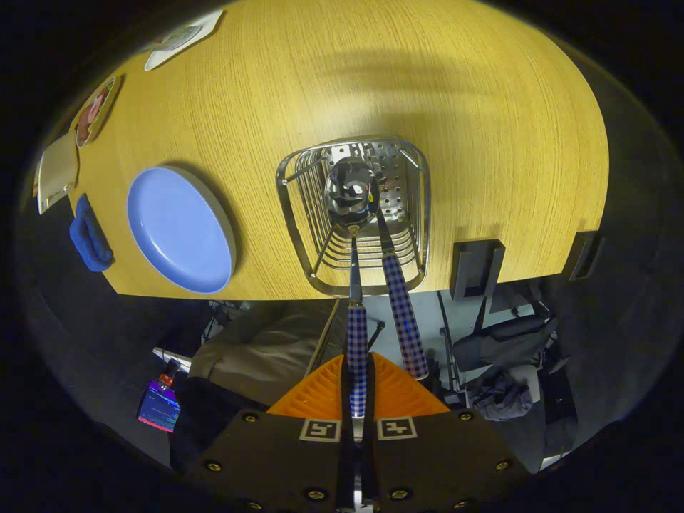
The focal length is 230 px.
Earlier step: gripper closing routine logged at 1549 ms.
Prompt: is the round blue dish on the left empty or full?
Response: The blue dish is empty.

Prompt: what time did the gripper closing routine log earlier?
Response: 1549 ms

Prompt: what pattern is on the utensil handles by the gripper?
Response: The handles have a blue and white checkered pattern.

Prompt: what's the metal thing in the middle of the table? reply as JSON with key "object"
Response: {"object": "wire basket"}

Prompt: I need to know which is nearer the camera, the blue plate at pixel (179,228) or the point at pixel (356,335). Answer in a sentence.
Response: The point at pixel (356,335) sits closer.

